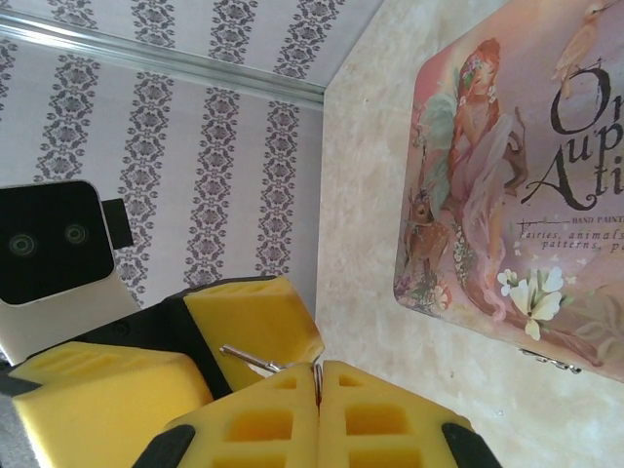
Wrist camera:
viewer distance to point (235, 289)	14.7 cm
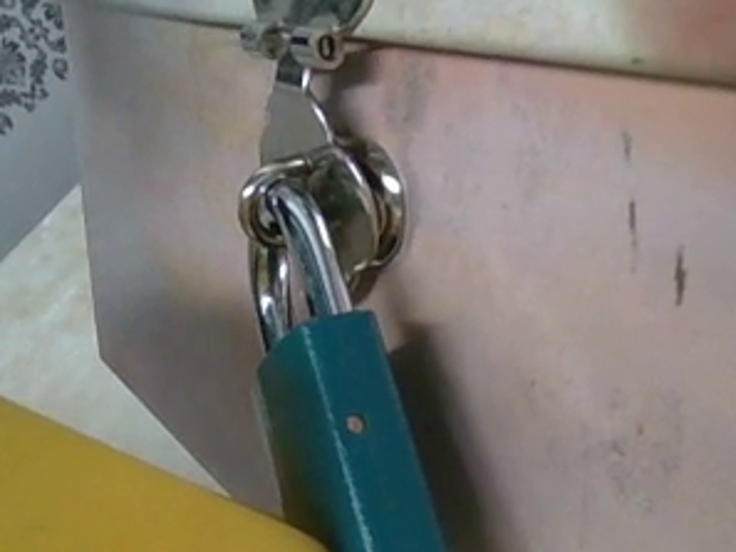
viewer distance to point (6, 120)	67.9 cm
